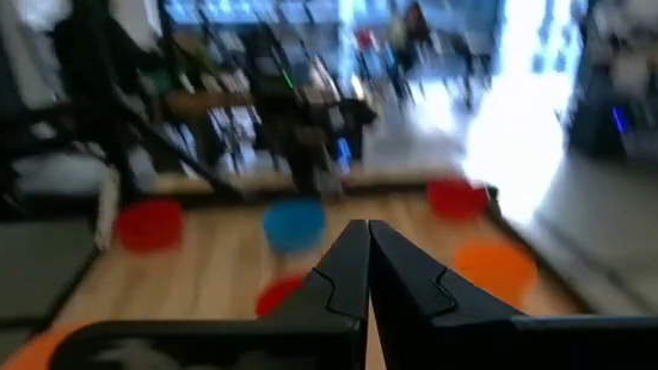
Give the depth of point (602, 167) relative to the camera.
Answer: 2956 mm
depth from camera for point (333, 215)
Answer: 771 mm
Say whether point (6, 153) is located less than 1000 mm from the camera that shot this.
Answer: yes
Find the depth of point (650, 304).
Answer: 1674 mm
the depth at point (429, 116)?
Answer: 3759 mm
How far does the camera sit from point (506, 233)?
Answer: 697 mm
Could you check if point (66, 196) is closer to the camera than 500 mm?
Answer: no
